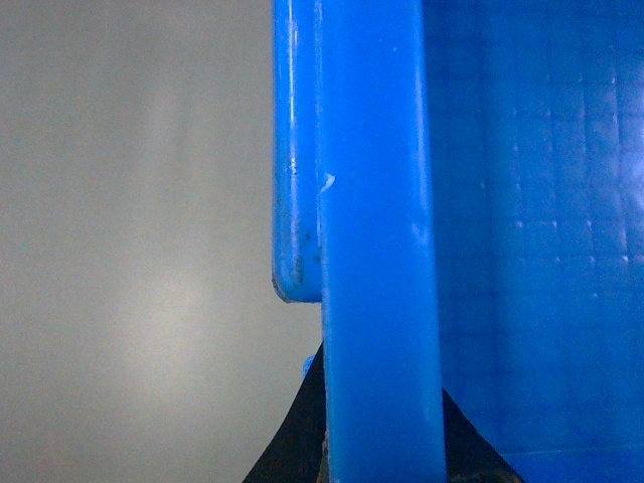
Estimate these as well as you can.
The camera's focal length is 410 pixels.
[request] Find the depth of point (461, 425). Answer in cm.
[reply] roughly 7cm
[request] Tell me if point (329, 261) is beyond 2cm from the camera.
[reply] yes
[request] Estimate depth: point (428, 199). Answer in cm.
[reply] roughly 6cm
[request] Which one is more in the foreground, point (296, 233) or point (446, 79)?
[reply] point (296, 233)
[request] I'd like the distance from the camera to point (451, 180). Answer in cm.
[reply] roughly 23cm
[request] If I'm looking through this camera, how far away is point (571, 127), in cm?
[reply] roughly 23cm
